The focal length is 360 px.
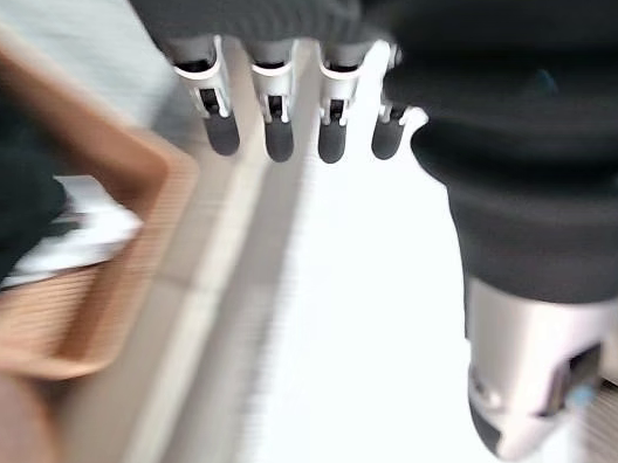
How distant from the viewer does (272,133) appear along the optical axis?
0.172m

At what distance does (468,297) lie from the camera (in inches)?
4.27

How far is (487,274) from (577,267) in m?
0.020

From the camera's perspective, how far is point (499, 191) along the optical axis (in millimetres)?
72

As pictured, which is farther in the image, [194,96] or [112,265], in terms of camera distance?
[112,265]

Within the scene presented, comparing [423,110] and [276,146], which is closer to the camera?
[423,110]

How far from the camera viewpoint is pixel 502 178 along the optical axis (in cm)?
7.2

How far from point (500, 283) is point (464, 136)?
4.3 cm

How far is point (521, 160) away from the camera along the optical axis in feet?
0.231

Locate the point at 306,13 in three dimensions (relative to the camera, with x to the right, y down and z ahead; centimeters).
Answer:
(0.0, -4.0, 7.2)

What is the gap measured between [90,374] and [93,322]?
0.058 m

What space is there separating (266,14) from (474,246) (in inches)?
2.72

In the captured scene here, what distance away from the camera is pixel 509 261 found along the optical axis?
88 millimetres

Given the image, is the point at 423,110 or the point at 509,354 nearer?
the point at 423,110

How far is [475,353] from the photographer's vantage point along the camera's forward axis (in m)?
0.119

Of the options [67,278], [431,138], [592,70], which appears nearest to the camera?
[592,70]

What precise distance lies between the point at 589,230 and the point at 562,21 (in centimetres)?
4.2

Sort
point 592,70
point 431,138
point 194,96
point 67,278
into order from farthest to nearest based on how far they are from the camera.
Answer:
point 67,278
point 194,96
point 431,138
point 592,70

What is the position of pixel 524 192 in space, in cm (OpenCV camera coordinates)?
(4.1, -0.7, 6.9)

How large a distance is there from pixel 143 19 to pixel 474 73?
67 millimetres

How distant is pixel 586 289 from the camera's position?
0.085m

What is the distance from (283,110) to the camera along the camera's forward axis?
16.4 centimetres

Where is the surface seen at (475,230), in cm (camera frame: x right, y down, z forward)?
(4.0, 0.0, 8.8)
